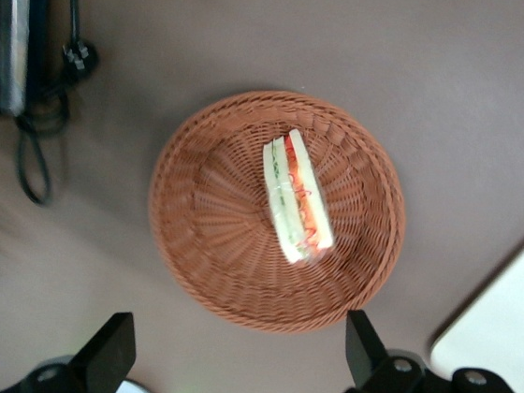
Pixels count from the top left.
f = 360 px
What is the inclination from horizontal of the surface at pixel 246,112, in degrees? Approx. 60 deg
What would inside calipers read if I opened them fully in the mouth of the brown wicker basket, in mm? Approx. 275 millimeters
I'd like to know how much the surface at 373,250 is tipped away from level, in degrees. Approx. 62 deg
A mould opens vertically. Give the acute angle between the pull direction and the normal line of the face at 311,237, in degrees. Approx. 41 deg
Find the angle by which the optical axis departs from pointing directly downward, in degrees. Approx. 20 deg
